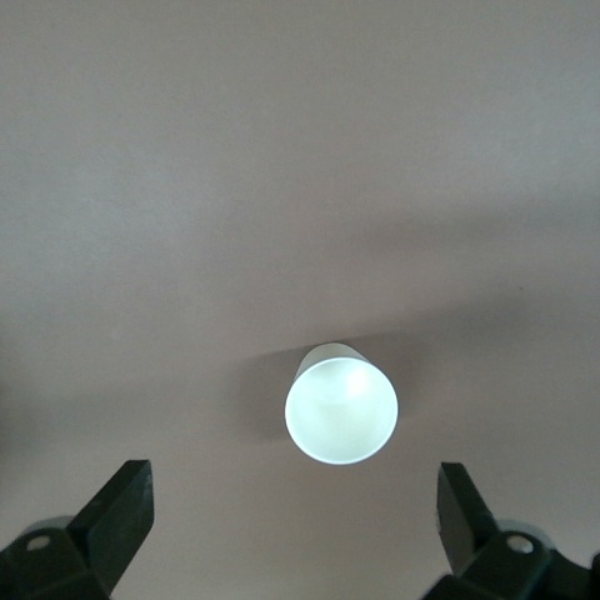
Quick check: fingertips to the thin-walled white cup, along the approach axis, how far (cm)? 24.3 centimeters
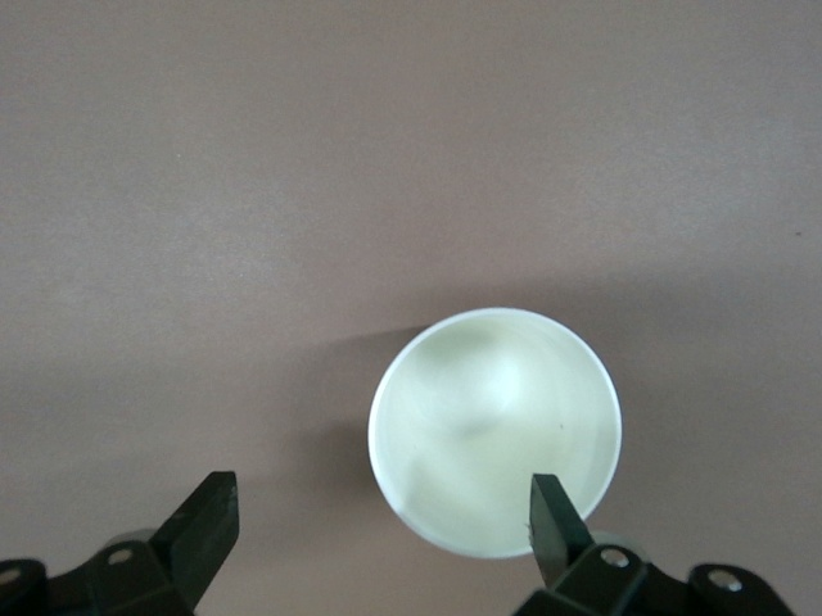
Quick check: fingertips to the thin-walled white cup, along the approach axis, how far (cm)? 6.7 centimeters
